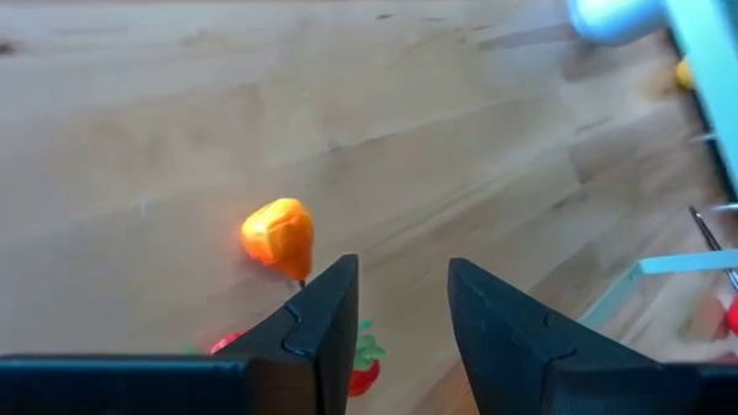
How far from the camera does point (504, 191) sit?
294mm

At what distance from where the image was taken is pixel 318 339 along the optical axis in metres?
0.06

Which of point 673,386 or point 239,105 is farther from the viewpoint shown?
point 239,105

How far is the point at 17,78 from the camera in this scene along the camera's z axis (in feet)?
0.49

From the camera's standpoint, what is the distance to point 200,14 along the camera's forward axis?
194 mm

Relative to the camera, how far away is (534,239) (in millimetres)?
301

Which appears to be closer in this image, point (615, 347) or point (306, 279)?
point (615, 347)

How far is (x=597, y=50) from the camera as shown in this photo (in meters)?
0.43

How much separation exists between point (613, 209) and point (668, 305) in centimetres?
12.0

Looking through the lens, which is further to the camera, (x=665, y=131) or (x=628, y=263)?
(x=665, y=131)

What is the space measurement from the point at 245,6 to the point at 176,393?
0.22 metres

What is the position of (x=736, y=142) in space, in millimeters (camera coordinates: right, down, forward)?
(123, -22, 133)

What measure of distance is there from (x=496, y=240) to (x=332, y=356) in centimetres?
22.9

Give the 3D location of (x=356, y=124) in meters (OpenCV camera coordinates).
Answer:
(-0.007, -0.049, 0.233)

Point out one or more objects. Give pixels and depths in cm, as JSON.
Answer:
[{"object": "orange fruit", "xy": [278, 235], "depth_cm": 16.4}]

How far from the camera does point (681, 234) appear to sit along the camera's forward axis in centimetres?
45.2

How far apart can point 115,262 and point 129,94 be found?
0.07 meters

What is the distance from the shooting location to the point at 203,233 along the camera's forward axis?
17.4 centimetres
